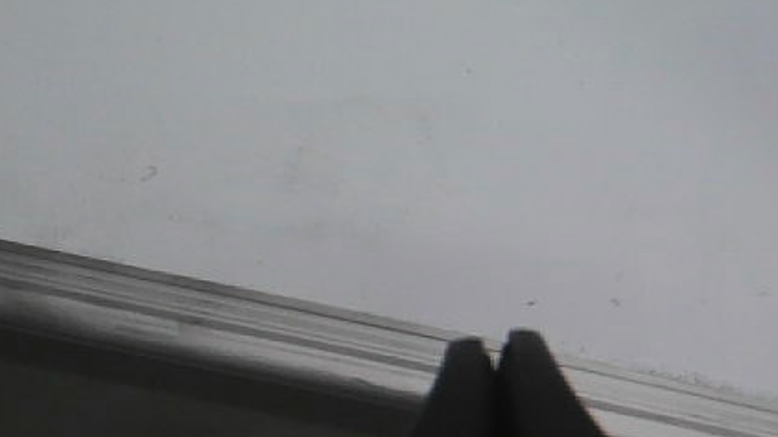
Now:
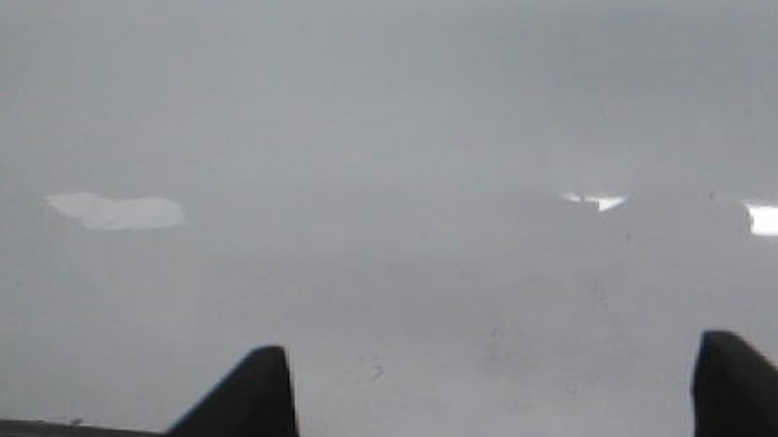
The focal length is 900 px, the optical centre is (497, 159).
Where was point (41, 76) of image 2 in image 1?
out of view
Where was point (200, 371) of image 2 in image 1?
out of view
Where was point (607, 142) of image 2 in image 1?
out of view
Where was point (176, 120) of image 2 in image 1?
out of view
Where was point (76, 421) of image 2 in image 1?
out of view
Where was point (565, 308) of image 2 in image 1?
[386, 132]
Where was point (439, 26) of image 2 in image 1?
out of view
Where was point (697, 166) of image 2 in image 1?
[551, 10]
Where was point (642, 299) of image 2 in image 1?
[471, 134]
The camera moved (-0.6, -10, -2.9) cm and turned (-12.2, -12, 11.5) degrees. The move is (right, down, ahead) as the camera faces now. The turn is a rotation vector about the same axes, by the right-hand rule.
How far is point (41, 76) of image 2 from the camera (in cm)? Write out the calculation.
In image 1: out of view, so can't triangulate
Depth ≈ 29.6 cm
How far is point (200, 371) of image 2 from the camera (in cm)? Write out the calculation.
In image 1: out of view, so can't triangulate
Depth ≈ 28.9 cm
